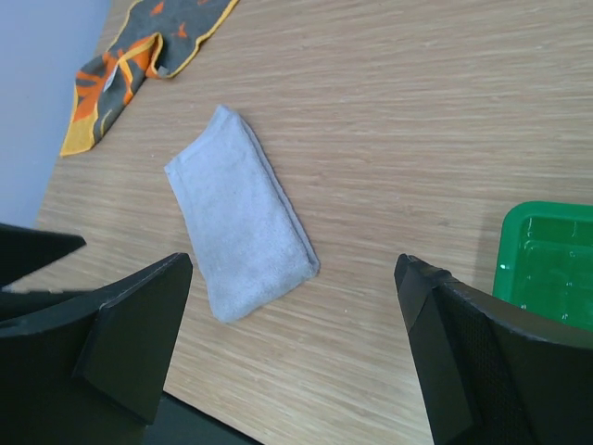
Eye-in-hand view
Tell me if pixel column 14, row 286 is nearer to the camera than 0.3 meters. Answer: no
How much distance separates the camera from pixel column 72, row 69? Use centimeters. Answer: 73.3 centimeters
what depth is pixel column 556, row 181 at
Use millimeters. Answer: 295 millimeters
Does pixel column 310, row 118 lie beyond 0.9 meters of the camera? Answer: no
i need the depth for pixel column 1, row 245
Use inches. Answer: 11.3 inches
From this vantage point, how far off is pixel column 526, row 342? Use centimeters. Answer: 6.6 centimeters
